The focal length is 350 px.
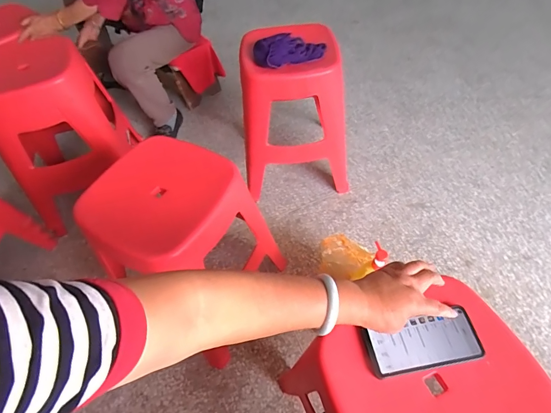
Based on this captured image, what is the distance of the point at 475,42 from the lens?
1.78 metres

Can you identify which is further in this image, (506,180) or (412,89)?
(412,89)

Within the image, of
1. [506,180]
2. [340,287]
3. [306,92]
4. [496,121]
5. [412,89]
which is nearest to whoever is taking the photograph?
[340,287]

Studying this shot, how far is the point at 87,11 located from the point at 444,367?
1441 millimetres

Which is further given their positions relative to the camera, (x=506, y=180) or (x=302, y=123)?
(x=302, y=123)

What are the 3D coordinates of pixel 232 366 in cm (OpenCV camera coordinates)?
(-11.6, 43.1, 94.5)

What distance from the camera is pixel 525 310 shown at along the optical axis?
982mm

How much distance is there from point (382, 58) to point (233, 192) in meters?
1.42

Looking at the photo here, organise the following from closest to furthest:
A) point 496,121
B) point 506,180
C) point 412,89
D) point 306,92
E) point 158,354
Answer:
1. point 158,354
2. point 306,92
3. point 506,180
4. point 496,121
5. point 412,89

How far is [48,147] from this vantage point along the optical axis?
1.43 m

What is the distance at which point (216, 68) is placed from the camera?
5.042ft

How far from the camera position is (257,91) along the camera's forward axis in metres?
0.95

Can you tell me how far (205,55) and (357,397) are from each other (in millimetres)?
1358

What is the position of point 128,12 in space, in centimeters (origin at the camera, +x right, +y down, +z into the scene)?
(-55.0, -72.5, 131.0)

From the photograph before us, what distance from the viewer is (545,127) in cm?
138.5

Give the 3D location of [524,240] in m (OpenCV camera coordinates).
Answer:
(0.782, 0.108, 1.102)

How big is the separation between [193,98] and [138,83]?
1.371ft

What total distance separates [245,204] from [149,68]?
745mm

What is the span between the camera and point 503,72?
5.358 ft

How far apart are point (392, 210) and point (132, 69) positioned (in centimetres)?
99.3

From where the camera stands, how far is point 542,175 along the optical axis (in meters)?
1.23

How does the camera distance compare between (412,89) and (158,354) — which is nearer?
(158,354)

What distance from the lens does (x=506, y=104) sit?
1.48 metres
